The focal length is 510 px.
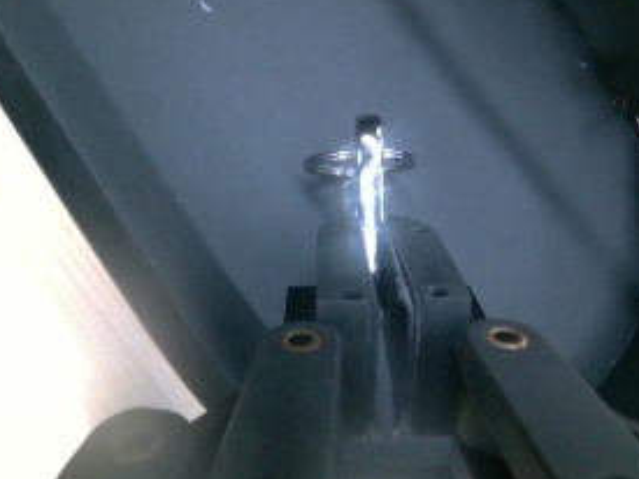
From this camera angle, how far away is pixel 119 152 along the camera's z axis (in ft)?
0.493

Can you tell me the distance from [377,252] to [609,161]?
3.78 inches

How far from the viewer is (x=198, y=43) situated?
5.97 inches

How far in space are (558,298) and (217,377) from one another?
0.104 meters

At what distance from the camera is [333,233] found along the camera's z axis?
10.3 centimetres

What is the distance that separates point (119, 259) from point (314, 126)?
0.228 feet

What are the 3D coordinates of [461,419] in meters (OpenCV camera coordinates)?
(0.022, 0.027, 0.077)

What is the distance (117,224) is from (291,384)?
0.343ft

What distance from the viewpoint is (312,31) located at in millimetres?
152

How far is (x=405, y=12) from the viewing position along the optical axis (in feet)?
0.504

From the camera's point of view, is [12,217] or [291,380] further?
[12,217]

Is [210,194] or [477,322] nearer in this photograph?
[477,322]

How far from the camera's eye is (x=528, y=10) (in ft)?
0.505

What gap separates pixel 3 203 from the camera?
14.9cm

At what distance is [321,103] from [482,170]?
5.3 centimetres

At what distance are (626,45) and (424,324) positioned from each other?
12.0cm

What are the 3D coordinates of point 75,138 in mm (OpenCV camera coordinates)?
(-73, -30, 150)

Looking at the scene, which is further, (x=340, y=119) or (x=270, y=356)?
(x=340, y=119)

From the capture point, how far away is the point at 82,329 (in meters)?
0.147

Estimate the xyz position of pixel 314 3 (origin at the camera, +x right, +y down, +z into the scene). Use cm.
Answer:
(-0.1, -7.2, 15.3)

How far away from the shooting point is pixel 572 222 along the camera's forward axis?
152mm
